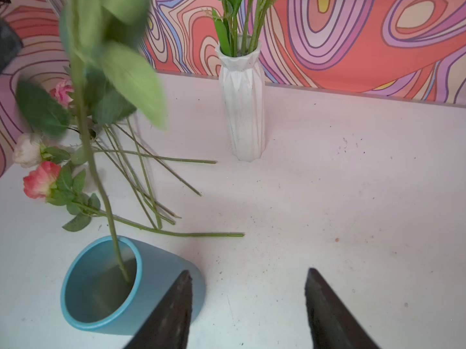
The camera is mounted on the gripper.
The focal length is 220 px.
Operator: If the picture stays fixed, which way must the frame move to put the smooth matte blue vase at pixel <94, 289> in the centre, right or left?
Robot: left
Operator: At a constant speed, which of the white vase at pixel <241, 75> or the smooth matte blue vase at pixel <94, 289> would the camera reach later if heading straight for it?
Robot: the white vase
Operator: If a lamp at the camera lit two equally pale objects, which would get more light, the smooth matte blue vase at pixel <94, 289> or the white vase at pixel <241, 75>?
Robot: the smooth matte blue vase
